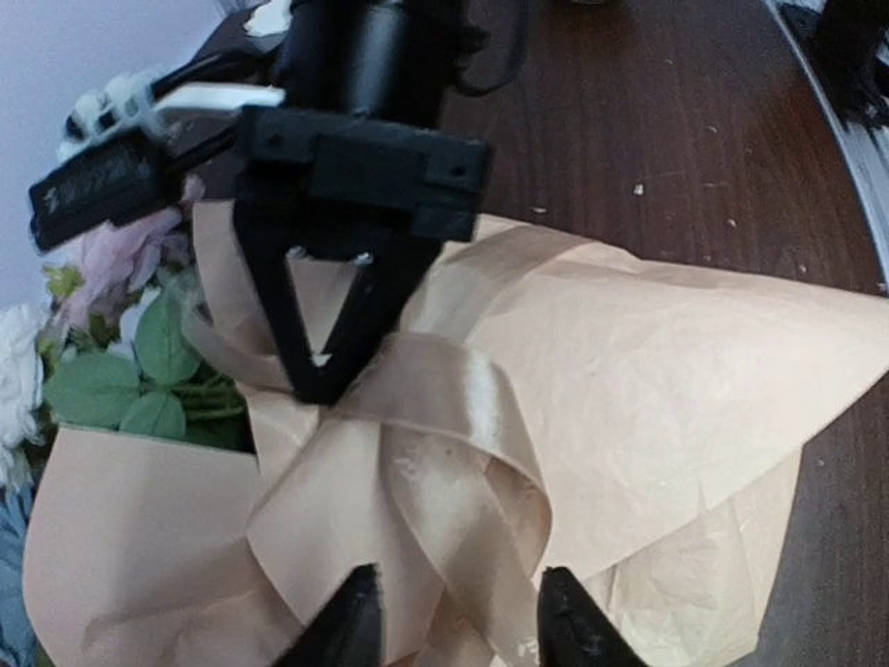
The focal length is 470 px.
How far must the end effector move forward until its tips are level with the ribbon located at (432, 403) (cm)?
4.0 cm
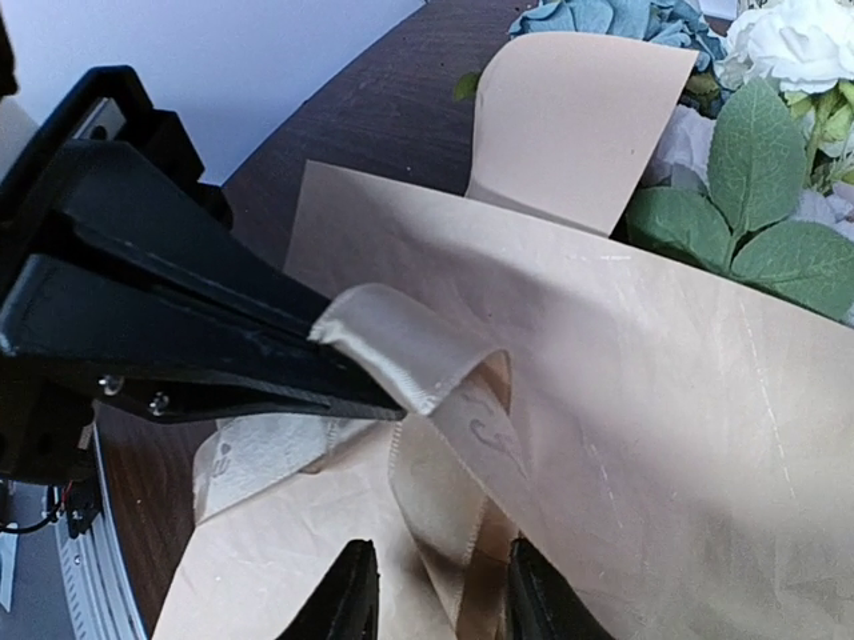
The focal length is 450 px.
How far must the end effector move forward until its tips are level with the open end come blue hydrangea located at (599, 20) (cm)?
16.3 cm
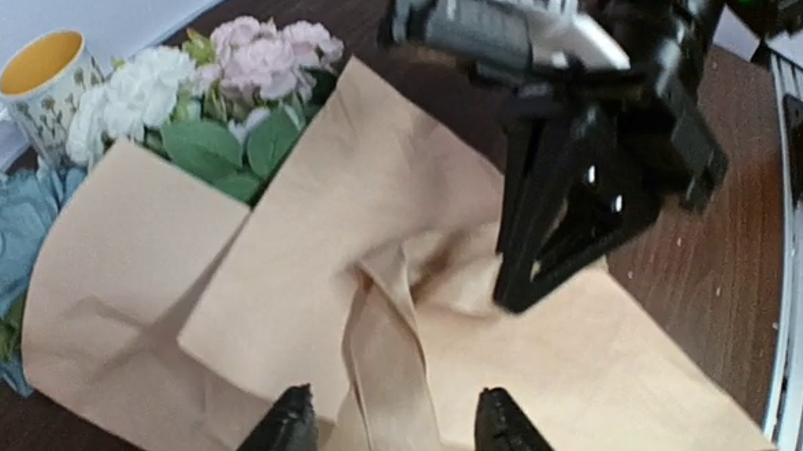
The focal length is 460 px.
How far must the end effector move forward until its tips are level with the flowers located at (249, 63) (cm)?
27.1 cm
